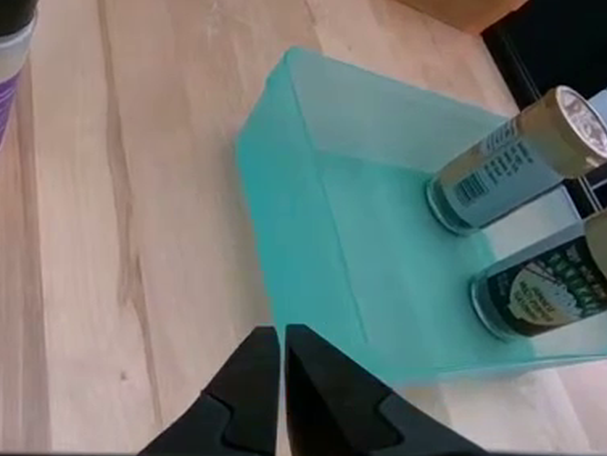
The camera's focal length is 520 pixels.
The range from the camera to the surface at (438, 4) is 60.8 centimetres.
The surface at (0, 295) appears at a camera distance of 20.1 centimetres.
Along the camera's viewing axis, the surface at (206, 110) is 33.1 centimetres out.
The nearer to the camera, of the surface at (490, 286) and the surface at (235, 197), is the surface at (235, 197).
Seen from the camera, the surface at (86, 377) lies at a depth of 20.7 centimetres.
